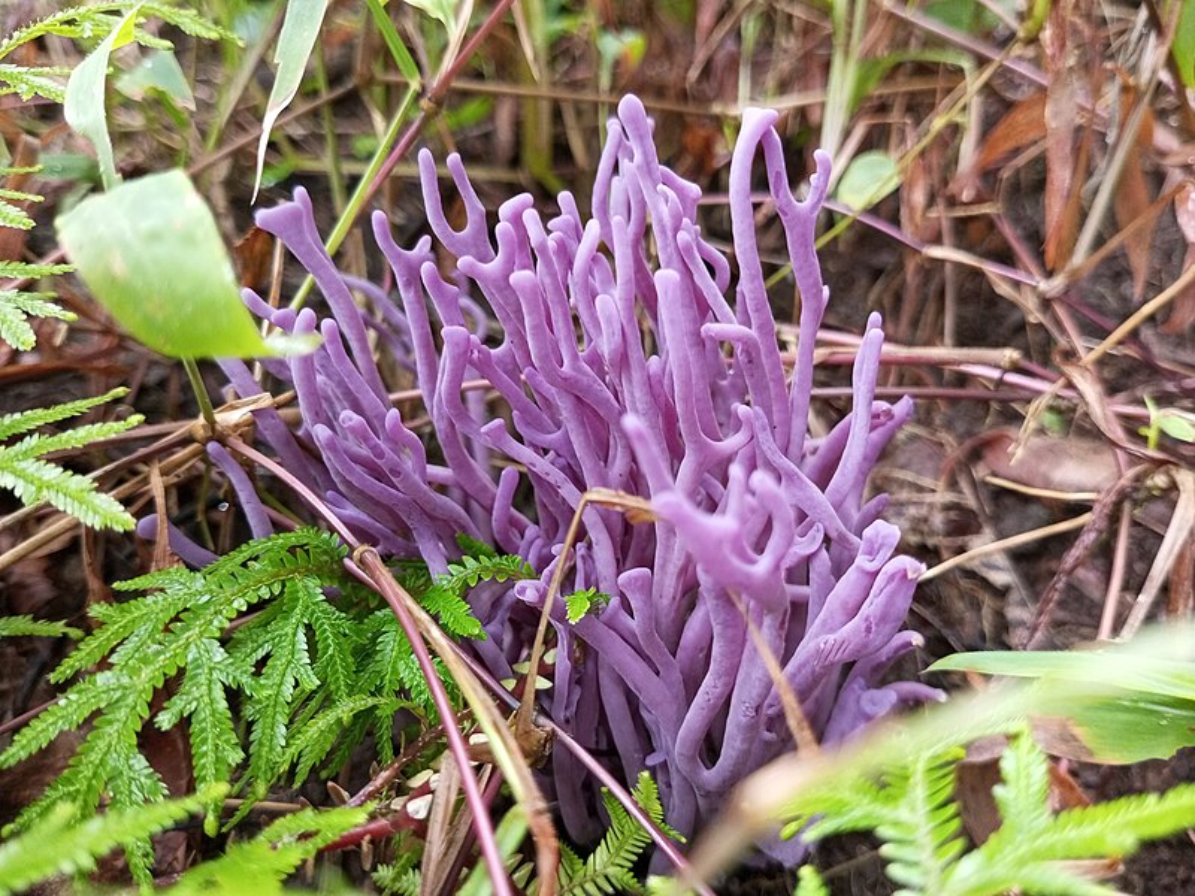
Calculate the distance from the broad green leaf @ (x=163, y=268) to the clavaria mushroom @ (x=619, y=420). about 5.7 centimetres
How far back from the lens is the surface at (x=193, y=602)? about 15.8 centimetres
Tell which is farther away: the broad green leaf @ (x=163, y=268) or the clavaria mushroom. the clavaria mushroom
